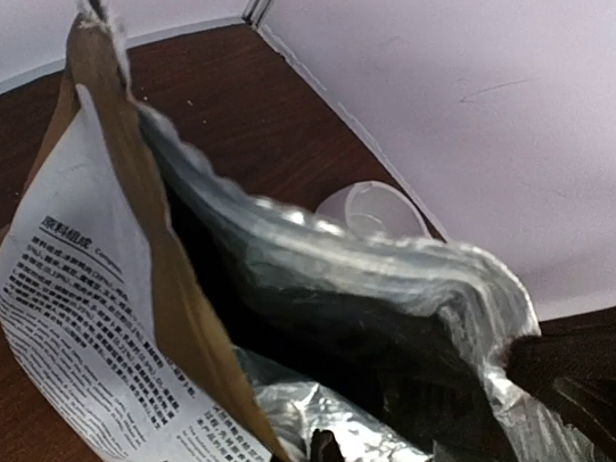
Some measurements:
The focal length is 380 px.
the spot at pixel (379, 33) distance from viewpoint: 21.7in.
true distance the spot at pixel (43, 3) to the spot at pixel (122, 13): 5.0in.
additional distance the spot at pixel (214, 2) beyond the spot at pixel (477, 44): 3.1in.
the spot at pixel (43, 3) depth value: 12.5in.
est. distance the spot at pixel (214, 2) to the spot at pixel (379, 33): 10.9in.
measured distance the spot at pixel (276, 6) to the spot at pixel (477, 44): 14.4in.
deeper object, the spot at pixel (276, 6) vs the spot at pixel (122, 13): The spot at pixel (276, 6).
